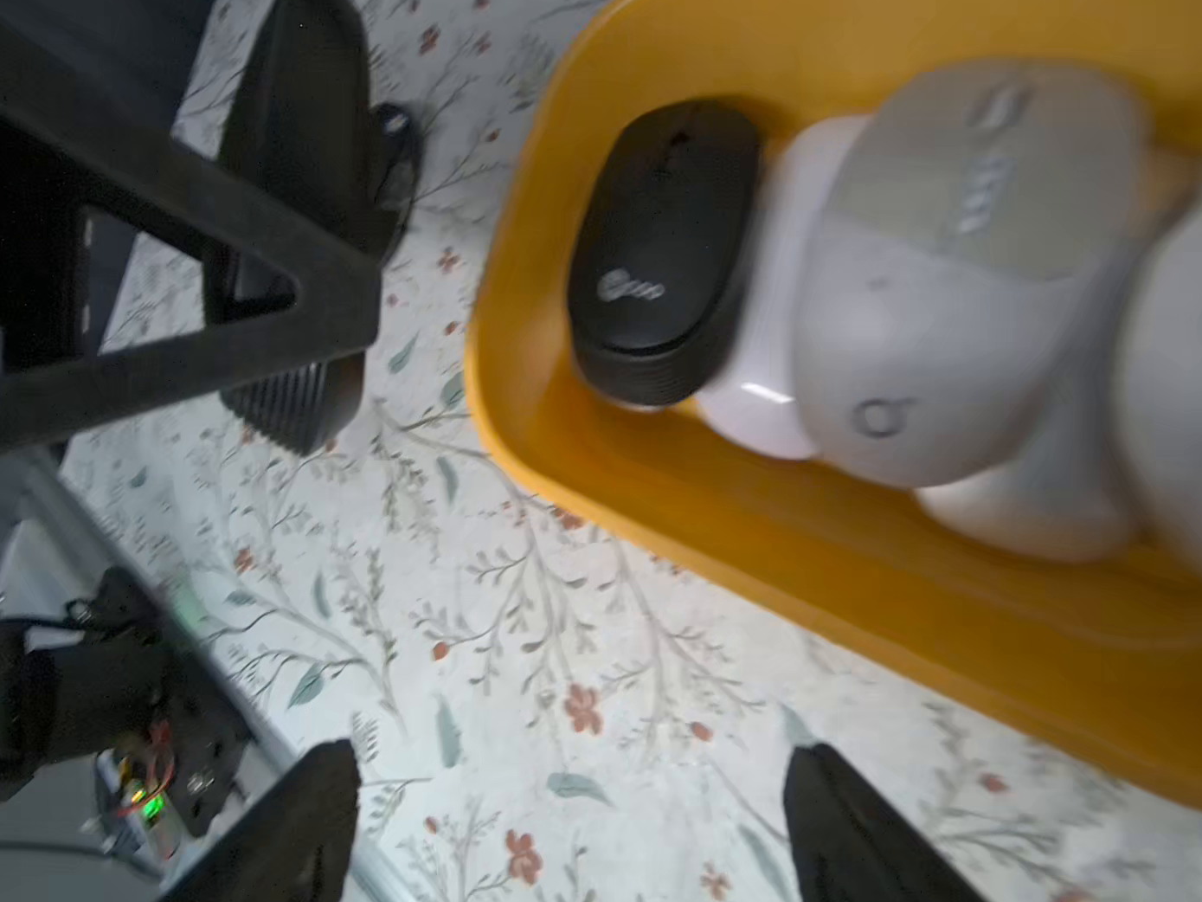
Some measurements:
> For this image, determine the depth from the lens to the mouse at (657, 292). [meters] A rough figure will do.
0.18 meters.
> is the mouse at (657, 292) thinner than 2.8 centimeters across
no
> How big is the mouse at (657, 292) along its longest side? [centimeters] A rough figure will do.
Roughly 10 centimeters.
